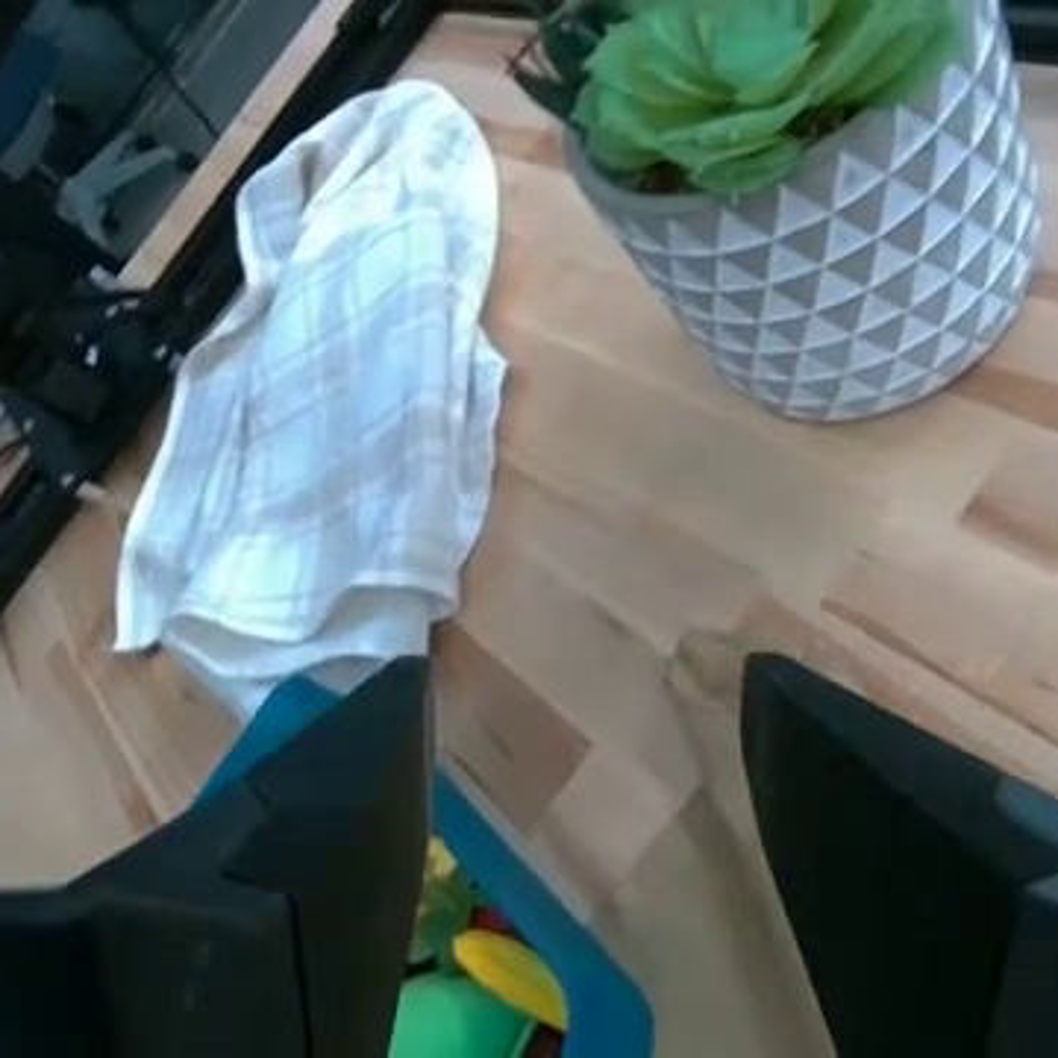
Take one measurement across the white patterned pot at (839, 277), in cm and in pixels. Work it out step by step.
Actual span ≈ 12.0 cm
Edges: (663, 296), (1033, 167)
Span in the image = √((1033 - 663)² + (296 - 167)²) = 392 px
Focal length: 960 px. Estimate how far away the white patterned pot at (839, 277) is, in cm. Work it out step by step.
Distance = focal length × actual span / span in the image = 960 × 12.0 / 392 = 29.4 cm
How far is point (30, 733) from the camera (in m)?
0.58
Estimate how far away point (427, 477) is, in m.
0.43
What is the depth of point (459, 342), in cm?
47.5
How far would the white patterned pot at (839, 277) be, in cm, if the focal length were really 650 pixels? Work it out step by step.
Distance = focal length × actual span / span in the image = 650 × 12.0 / 392 = 19.9 cm
